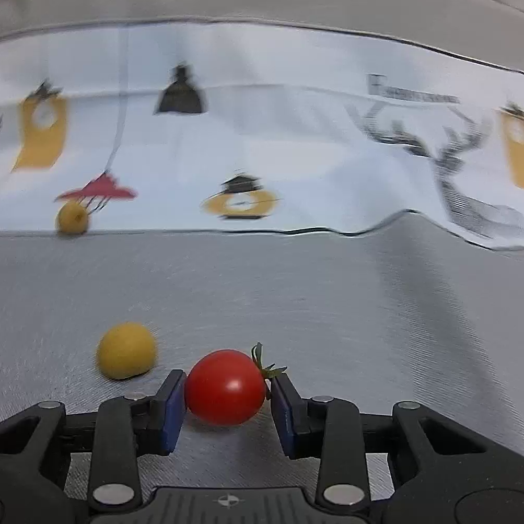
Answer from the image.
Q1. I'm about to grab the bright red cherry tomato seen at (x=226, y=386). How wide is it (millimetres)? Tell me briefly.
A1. The width of the bright red cherry tomato seen at (x=226, y=386) is 28 millimetres.

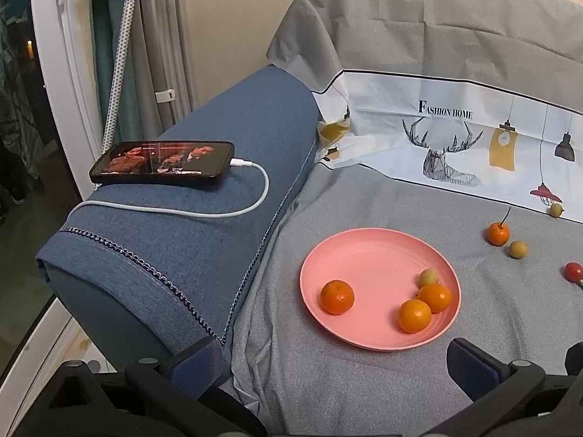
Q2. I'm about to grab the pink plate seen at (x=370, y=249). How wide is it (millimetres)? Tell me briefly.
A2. The width of the pink plate seen at (x=370, y=249) is 202 millimetres.

